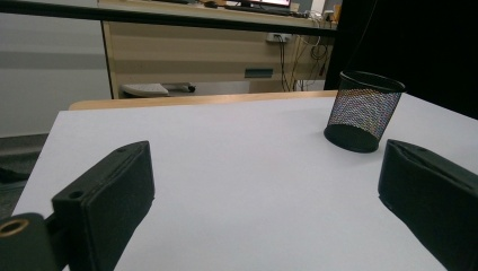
The wall socket plate is how far from the camera?
A) 156.1 centimetres B) 72.5 centimetres C) 106.4 centimetres
Answer: A
What's the span of the cup located at (369, 94) along its longest direction?
A) 3.2 centimetres B) 11.8 centimetres C) 6.2 centimetres
Answer: B
Depth reading at the cup located at (369, 94)?
A) 57.8 centimetres B) 31.8 centimetres C) 17.5 centimetres
Answer: B
